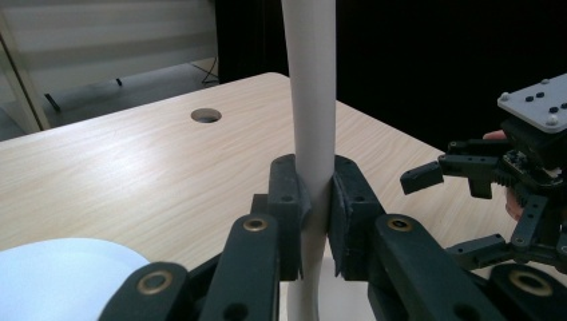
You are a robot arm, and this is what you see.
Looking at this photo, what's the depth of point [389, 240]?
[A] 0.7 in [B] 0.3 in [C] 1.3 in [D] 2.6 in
D
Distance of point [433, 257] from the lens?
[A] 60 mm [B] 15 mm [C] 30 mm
A
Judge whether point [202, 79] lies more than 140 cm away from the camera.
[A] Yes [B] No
A
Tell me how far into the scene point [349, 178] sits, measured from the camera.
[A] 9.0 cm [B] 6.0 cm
A
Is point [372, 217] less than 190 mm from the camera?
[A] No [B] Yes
B
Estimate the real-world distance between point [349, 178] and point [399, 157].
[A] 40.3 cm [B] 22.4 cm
A
